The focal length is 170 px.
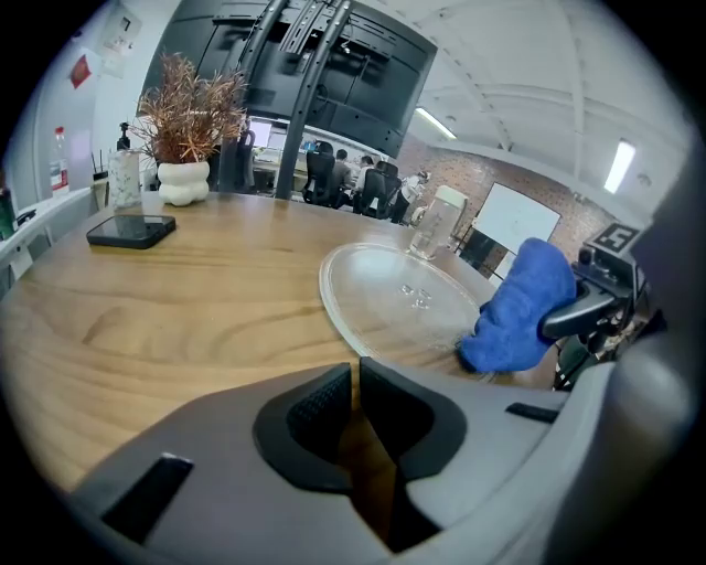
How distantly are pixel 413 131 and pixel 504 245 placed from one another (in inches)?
134.83

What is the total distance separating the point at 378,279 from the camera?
0.220m

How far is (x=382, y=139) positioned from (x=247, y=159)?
1289 mm

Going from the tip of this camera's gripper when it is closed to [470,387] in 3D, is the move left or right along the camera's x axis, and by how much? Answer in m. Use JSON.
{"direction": "right", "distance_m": 0.042}

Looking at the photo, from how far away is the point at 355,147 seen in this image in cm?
265.2

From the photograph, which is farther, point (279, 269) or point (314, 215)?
point (314, 215)

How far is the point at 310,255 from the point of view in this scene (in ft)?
0.728

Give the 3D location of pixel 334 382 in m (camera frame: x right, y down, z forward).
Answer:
(-0.011, 0.055, 0.082)

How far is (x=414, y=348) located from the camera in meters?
0.143

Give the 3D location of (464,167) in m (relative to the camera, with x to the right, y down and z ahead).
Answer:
(2.480, -2.564, 2.911)

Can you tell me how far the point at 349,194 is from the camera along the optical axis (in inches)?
98.76

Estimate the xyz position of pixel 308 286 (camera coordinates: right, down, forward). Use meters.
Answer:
(-0.049, 0.006, 0.172)

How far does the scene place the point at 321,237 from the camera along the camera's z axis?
0.279m

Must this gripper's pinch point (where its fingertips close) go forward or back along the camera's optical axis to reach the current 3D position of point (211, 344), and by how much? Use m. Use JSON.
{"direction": "back", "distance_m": 0.020}

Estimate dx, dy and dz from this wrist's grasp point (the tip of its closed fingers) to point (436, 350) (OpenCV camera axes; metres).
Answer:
(0.072, 0.015, 0.038)

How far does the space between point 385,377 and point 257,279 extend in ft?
0.479

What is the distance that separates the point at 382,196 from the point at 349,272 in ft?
7.609

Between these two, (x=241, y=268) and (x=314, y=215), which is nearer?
(x=241, y=268)

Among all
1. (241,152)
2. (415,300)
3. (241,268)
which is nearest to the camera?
(241,268)

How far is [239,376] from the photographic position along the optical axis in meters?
0.083

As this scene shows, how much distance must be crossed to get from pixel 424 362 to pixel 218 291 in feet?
0.635

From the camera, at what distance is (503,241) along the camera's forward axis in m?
2.079

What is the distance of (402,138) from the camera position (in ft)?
1.969

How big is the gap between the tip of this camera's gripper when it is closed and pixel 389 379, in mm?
35

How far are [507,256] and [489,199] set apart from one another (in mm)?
1039

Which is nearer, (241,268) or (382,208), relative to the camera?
(241,268)

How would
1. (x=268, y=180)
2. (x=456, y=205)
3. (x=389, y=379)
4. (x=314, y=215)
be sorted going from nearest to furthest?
(x=389, y=379) → (x=456, y=205) → (x=314, y=215) → (x=268, y=180)
